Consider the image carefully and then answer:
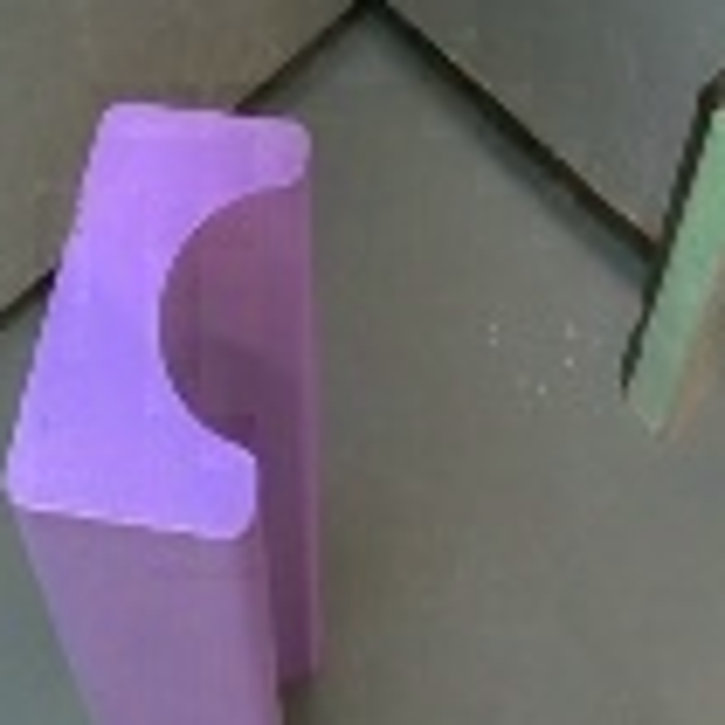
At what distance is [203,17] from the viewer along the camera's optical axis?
1.213 feet

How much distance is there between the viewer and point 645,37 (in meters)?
0.35

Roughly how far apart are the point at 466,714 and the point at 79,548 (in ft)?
0.53

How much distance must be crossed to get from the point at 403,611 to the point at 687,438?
97mm

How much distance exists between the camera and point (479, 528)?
31.7 cm

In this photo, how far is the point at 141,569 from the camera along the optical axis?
156 mm

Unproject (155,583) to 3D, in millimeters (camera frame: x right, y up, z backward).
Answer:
(-30, -24, -158)

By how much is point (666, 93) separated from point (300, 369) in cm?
19.2

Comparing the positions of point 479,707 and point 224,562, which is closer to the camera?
point 224,562

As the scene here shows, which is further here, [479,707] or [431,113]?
[431,113]

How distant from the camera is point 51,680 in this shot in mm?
295

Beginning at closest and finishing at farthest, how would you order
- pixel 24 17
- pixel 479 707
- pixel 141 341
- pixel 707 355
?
pixel 707 355 < pixel 141 341 < pixel 479 707 < pixel 24 17

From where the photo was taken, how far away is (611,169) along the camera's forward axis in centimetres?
36.2

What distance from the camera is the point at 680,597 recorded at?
1.010ft

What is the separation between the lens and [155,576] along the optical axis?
0.515ft

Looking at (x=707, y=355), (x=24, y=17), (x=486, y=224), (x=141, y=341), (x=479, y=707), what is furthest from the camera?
(x=486, y=224)

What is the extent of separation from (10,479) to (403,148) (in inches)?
9.85

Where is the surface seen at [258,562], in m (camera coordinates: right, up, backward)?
(-0.015, -0.022, -0.158)

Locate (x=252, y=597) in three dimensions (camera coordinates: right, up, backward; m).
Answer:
(-0.016, -0.026, -0.161)

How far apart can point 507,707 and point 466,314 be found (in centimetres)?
9.9

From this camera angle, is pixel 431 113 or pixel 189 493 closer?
pixel 189 493

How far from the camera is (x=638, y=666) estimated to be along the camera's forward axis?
29.9 cm

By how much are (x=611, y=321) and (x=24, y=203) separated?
190mm
